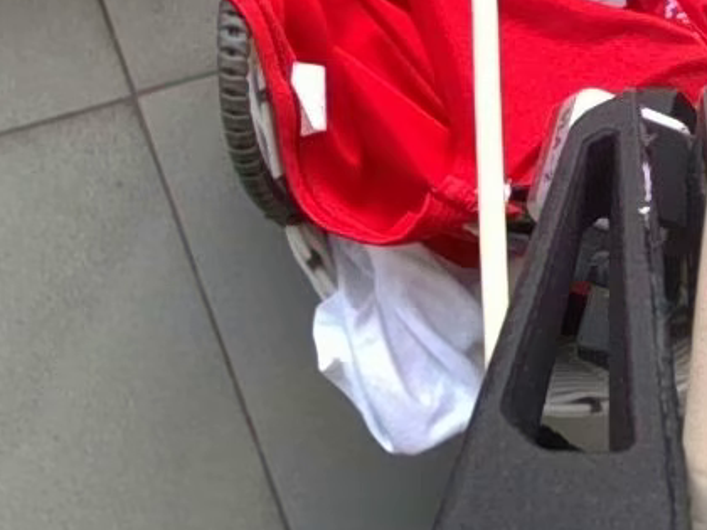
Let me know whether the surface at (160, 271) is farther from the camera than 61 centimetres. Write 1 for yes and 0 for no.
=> 1
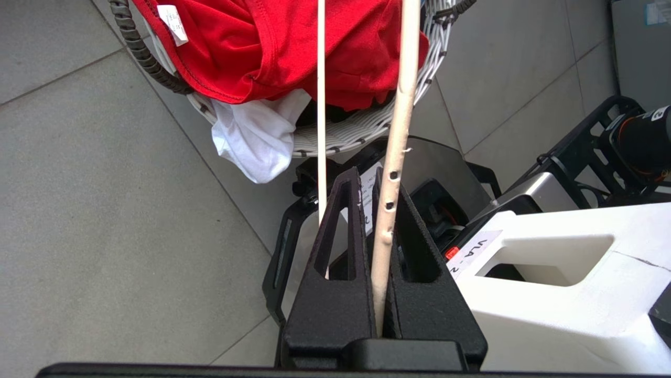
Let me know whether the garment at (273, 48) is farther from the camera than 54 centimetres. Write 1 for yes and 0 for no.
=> 0
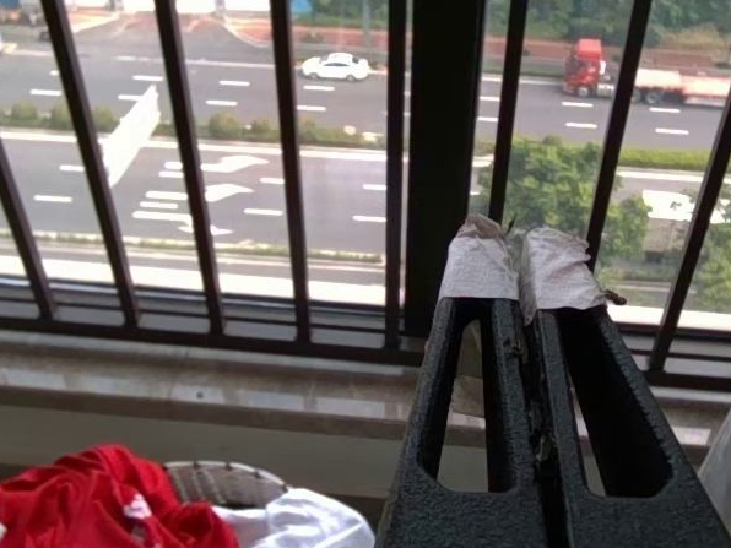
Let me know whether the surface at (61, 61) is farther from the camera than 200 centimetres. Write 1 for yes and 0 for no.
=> 0
